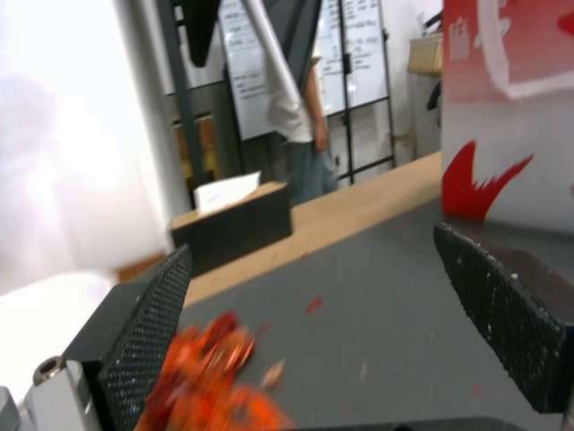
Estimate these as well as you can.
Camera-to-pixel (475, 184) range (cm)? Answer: 42.5 cm
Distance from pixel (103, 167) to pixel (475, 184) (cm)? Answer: 69.5 cm
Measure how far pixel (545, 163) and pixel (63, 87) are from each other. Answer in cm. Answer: 79.7 cm
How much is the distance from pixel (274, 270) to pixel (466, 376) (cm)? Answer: 28.6 cm
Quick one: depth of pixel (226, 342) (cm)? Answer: 31.6 cm
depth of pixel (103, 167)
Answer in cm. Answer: 62.0 cm
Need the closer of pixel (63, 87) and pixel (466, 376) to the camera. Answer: pixel (466, 376)
